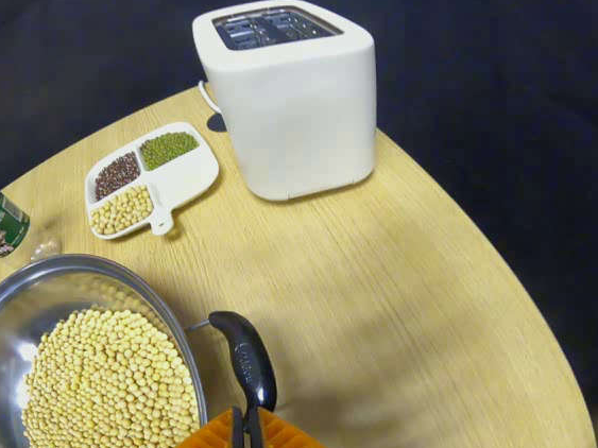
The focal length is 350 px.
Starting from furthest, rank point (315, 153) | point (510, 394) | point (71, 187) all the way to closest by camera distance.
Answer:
1. point (71, 187)
2. point (315, 153)
3. point (510, 394)

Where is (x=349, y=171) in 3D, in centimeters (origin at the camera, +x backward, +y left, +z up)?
(-27.5, -4.1, 4.8)

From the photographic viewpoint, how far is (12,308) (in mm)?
206

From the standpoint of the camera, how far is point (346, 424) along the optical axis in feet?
0.58

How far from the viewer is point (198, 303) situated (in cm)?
24.2

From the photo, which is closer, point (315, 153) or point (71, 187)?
point (315, 153)

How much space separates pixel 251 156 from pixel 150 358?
179mm

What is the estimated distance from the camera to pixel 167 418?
178 millimetres

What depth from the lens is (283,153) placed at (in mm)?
249

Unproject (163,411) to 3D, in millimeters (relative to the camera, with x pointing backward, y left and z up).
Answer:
(-182, 84, -135)

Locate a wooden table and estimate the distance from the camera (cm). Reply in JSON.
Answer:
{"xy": [405, 302], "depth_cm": 22.6}

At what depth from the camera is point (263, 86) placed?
0.20 meters

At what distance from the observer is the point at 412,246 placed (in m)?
0.25

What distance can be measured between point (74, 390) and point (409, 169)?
1.136 ft

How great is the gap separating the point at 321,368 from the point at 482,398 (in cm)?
11.2

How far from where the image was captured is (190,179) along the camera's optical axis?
0.31 m

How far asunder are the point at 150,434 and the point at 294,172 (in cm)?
23.5

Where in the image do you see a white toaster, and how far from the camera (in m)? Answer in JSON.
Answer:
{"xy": [293, 100], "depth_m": 0.215}

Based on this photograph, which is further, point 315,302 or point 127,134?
point 127,134
